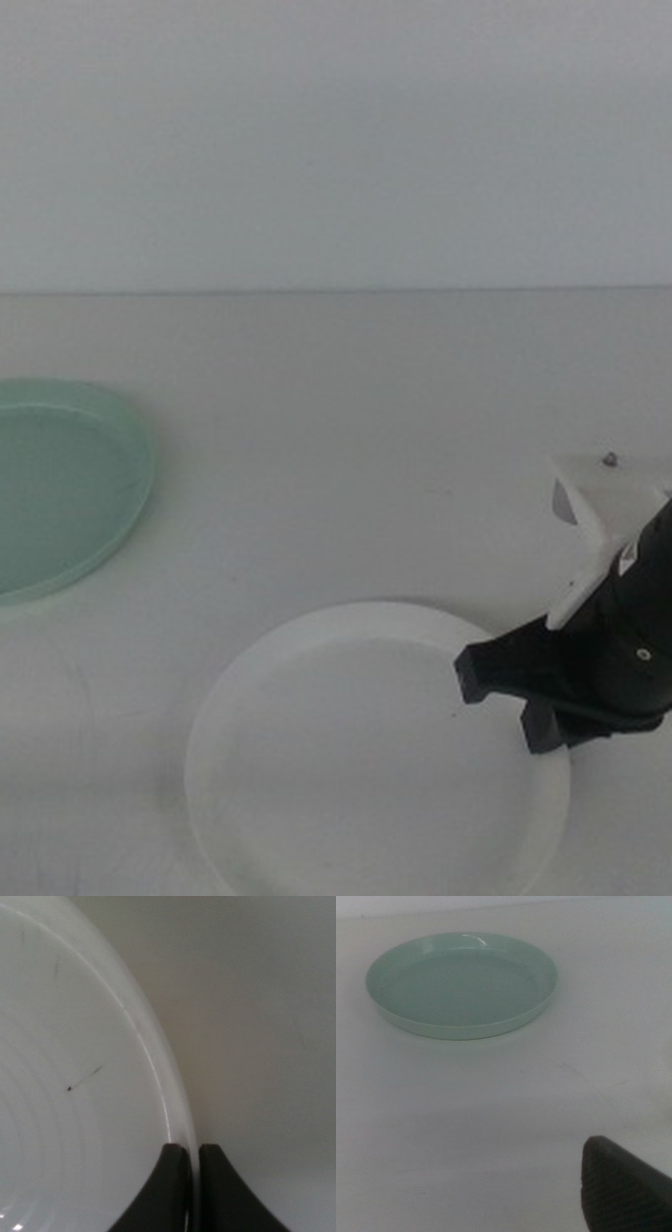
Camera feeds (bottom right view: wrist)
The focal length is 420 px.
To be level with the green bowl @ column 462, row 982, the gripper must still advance 13 in.
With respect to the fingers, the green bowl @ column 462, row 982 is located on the right.
